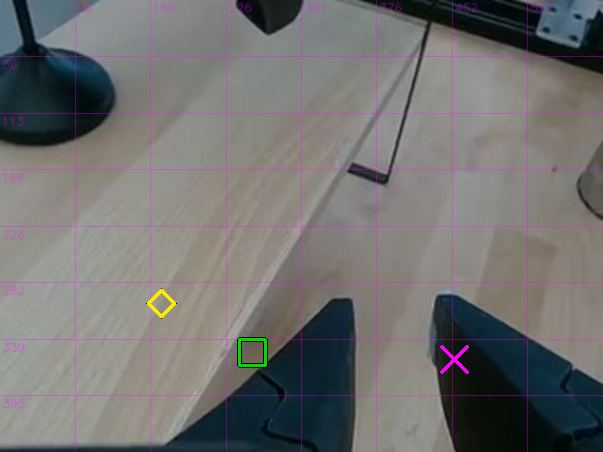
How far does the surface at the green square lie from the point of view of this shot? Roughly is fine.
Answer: about 38 centimeters
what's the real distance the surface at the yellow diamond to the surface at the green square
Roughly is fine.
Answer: about 16 centimeters
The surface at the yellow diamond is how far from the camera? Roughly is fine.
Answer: about 23 centimeters
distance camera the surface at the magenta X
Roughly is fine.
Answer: about 9 centimeters
